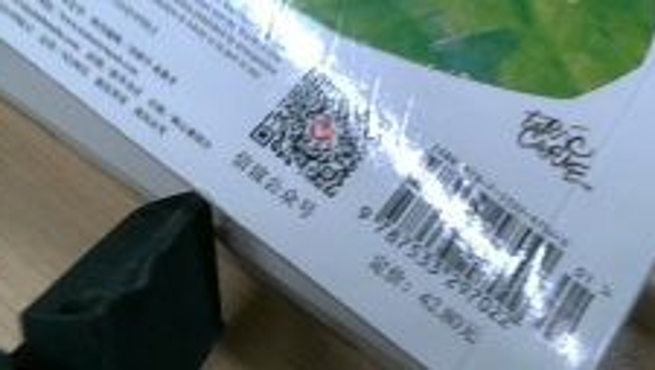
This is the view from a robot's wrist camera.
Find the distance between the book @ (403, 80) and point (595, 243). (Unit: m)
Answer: Roughly 0.038m
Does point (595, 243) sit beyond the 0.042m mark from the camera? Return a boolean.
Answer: True
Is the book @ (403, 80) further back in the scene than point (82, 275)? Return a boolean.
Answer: True
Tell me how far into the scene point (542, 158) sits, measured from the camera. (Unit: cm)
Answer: Roughly 9.3cm
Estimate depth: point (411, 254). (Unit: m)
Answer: Roughly 0.088m
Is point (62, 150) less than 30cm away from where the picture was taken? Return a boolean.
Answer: True
